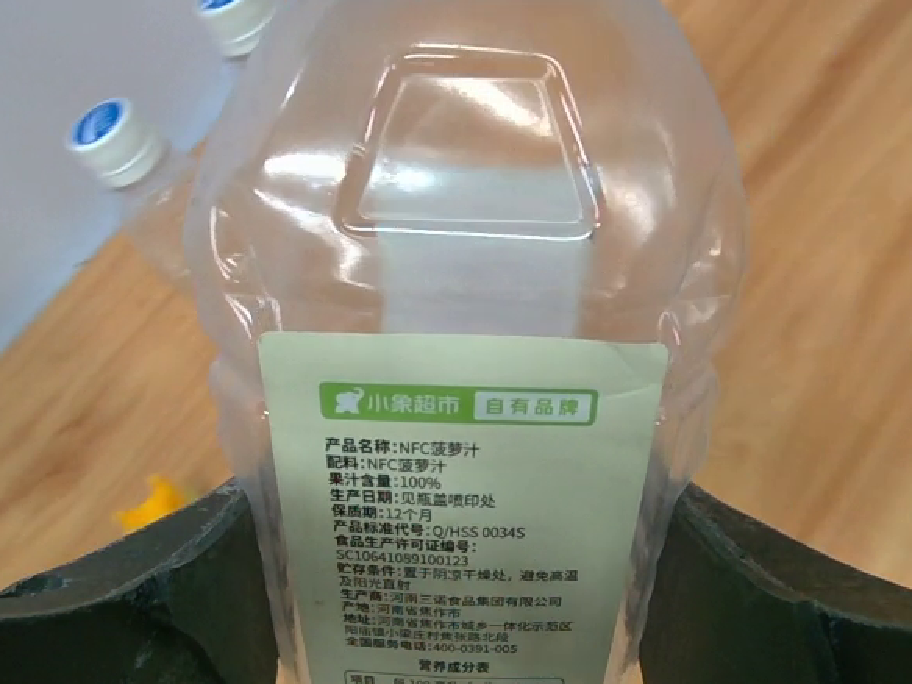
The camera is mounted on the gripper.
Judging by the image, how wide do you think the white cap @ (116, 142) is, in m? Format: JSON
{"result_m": 0.033}
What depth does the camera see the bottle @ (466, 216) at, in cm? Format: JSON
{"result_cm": 8.0}
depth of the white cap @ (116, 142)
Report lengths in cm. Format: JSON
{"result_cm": 26.9}
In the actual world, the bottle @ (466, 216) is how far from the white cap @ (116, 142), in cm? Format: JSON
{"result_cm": 24.7}
